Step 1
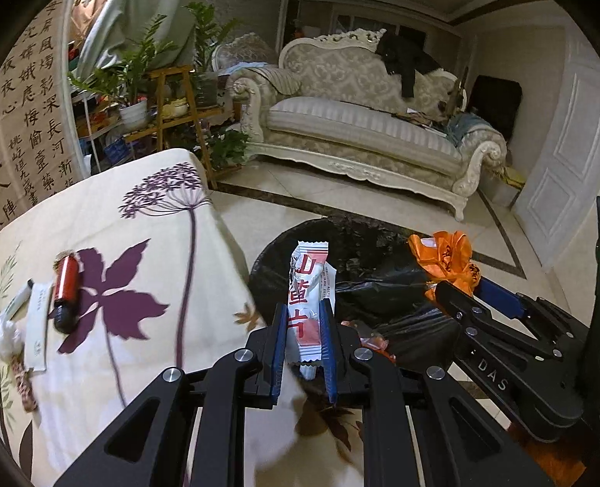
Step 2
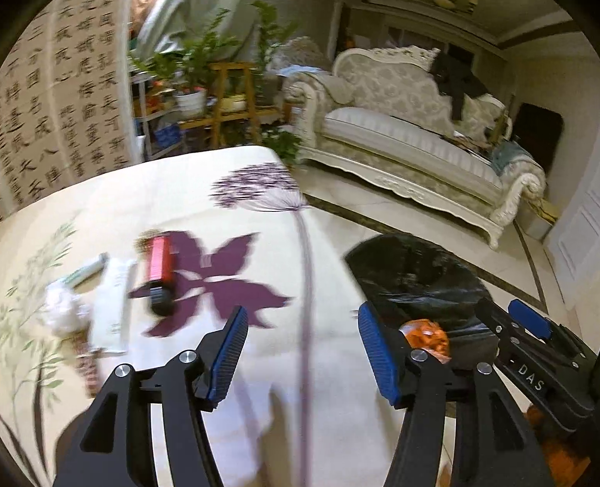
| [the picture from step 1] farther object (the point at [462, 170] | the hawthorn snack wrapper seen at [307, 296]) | point at [462, 170] |
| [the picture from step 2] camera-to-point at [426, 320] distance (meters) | 0.29 |
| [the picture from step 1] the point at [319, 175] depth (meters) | 1.56 |
